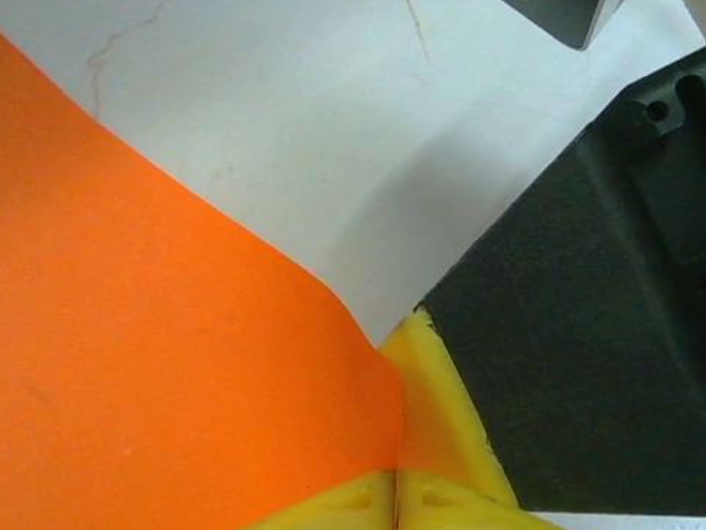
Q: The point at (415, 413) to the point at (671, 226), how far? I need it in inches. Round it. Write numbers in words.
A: two inches
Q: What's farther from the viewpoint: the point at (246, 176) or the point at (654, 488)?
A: the point at (246, 176)
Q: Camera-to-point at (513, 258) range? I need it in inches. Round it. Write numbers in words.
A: three inches
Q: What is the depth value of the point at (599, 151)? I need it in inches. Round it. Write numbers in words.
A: three inches
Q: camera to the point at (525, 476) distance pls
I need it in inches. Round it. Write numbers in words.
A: three inches
